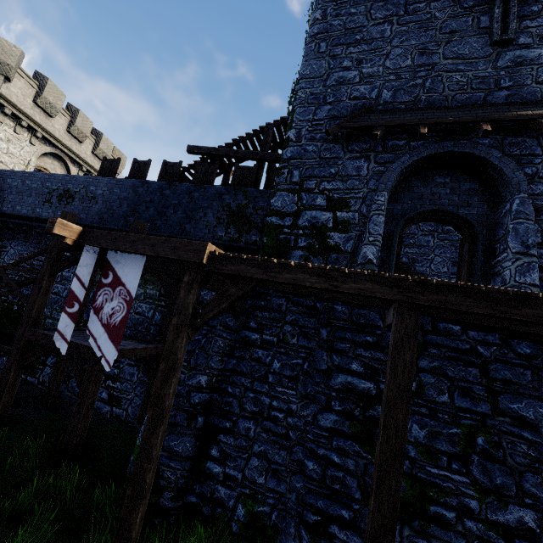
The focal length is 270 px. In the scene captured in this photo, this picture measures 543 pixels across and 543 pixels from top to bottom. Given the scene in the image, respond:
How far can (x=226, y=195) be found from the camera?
11633 mm

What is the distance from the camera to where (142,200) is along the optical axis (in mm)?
12641

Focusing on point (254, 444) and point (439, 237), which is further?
point (439, 237)

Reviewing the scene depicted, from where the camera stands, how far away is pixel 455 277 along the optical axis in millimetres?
13602

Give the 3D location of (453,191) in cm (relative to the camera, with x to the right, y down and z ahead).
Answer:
(526, -232, 784)

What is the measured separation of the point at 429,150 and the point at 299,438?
8045 mm

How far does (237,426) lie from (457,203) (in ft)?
27.6

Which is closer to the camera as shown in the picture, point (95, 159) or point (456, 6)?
point (456, 6)

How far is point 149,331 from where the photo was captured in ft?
38.2

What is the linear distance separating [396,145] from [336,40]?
480cm

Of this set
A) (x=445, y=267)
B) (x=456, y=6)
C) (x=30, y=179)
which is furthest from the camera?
(x=30, y=179)

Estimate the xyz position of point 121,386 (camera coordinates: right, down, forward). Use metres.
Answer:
(-6.29, 4.83, 11.41)

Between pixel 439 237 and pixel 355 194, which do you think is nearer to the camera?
pixel 355 194

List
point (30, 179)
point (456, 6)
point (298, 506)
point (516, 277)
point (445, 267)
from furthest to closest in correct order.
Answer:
point (30, 179) → point (445, 267) → point (456, 6) → point (516, 277) → point (298, 506)

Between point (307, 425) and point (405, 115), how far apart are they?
27.7ft

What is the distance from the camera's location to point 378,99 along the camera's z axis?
8312 millimetres

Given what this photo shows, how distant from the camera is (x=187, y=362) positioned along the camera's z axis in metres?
7.10

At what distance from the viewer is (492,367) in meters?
5.64

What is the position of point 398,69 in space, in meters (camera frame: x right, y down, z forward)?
(3.89, -6.19, 8.34)

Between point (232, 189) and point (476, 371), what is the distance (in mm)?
10101

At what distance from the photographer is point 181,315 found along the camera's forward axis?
5387 millimetres

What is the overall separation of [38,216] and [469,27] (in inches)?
756

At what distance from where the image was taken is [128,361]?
11.6 m
